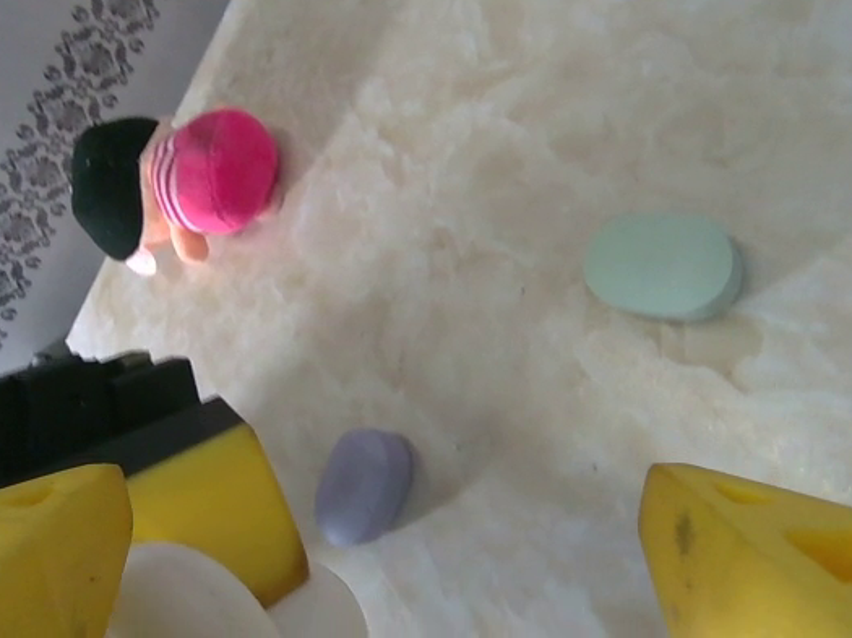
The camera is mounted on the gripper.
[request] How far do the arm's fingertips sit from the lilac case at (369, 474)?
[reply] Straight-line range from the fingertips to the lilac case at (369, 474): 23.1 centimetres.
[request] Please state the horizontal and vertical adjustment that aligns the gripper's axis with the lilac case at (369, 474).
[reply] In the gripper's own frame, pointing the fingers straight at the lilac case at (369, 474) calls for a shift of 0.6 centimetres left and 16.0 centimetres down.
